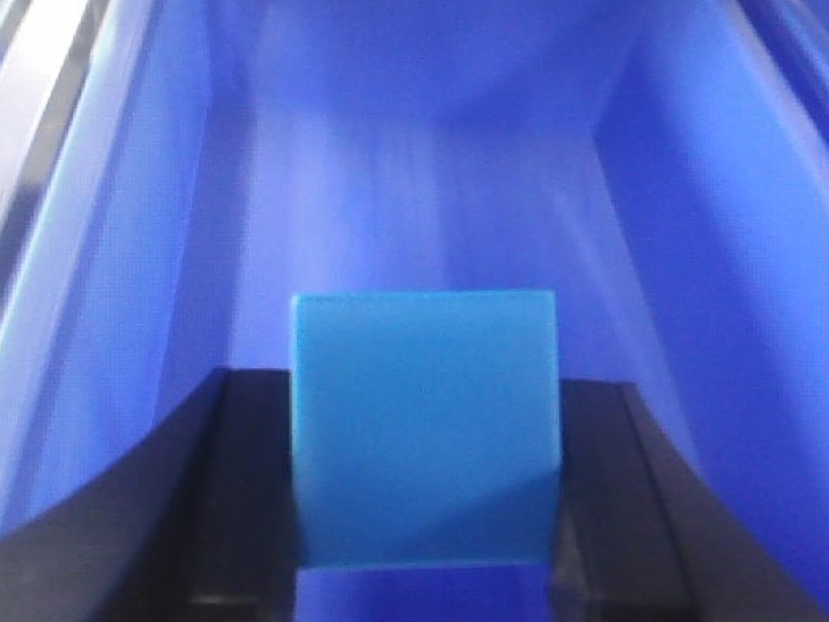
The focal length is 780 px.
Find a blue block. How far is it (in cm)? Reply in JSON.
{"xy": [426, 448], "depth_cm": 9.7}
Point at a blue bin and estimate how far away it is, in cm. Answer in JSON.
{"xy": [334, 103], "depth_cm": 59.9}
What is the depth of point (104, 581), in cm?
6.4
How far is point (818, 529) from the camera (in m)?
0.353
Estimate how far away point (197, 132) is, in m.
0.538
